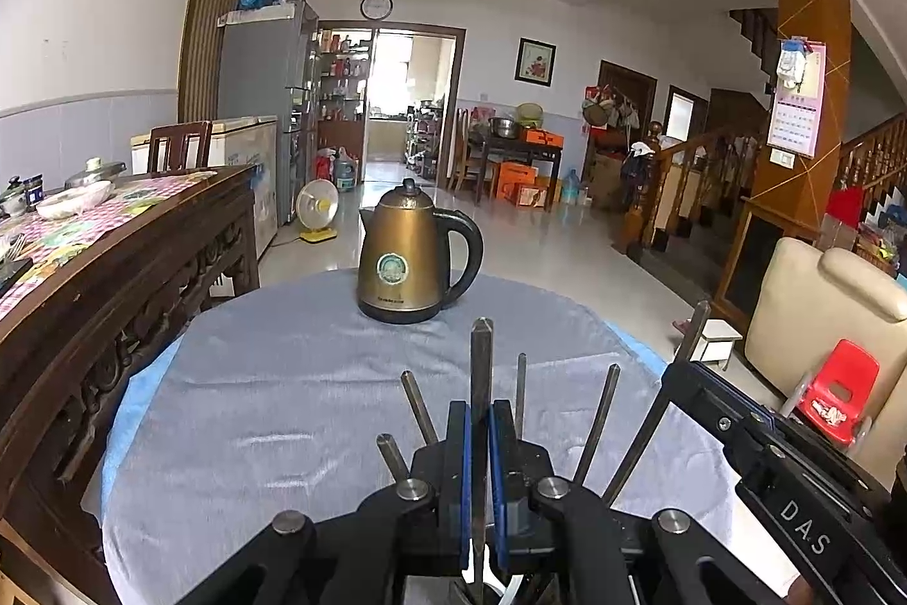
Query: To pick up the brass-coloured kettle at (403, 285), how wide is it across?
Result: ~0.204 m
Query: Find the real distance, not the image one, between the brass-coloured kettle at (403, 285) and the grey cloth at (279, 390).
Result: ~0.262 m
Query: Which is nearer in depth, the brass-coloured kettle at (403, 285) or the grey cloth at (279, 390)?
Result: the grey cloth
